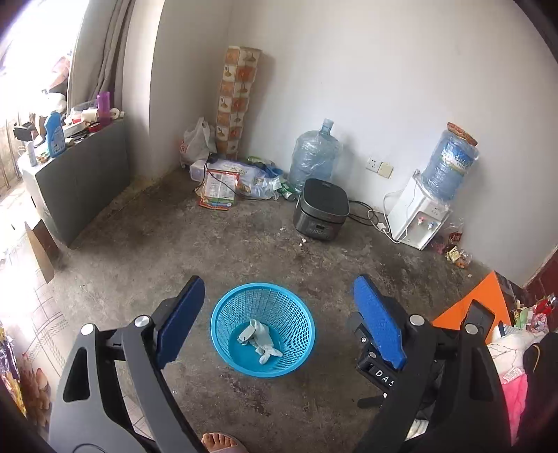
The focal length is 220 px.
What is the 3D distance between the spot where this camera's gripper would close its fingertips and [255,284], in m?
0.45

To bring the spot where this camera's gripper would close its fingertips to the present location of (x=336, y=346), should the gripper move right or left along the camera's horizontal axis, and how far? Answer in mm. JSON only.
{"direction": "right", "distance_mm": 200}

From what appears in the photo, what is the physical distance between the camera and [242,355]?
1.897 ft

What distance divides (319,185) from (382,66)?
0.82 metres

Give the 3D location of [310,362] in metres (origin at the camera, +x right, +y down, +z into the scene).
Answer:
(0.100, 0.475, 0.605)

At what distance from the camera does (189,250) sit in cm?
83.8

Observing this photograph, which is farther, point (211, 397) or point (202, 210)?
point (202, 210)

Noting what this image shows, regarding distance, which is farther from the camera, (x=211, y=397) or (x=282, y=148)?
(x=282, y=148)

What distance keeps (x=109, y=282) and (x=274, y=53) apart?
4.842 ft

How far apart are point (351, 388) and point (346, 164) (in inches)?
49.05

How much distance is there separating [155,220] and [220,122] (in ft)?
2.37

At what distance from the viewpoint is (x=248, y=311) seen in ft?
2.02

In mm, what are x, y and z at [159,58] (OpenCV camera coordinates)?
(-590, -797, 683)

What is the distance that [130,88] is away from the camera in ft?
2.54

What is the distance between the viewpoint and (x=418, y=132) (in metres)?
1.04

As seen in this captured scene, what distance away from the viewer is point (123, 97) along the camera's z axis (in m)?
0.82

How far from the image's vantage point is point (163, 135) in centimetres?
101.0

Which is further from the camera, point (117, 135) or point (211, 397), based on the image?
point (117, 135)

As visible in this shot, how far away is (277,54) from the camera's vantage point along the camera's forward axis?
3.346 feet

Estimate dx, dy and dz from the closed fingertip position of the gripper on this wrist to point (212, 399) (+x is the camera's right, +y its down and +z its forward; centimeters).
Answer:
(-20.2, 49.2, 31.3)

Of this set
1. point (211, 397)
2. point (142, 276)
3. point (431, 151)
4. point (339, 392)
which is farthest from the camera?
point (431, 151)

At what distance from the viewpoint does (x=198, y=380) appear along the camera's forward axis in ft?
1.58

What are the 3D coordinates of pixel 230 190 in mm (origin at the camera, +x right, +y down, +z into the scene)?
(-271, -169, 1116)

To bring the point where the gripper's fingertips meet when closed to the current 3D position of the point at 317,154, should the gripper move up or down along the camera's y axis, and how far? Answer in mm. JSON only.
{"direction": "up", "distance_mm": 396}

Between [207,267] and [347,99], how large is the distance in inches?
46.09

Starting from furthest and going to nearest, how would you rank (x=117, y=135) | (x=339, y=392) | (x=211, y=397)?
(x=117, y=135), (x=339, y=392), (x=211, y=397)

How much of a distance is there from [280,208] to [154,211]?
2.231ft
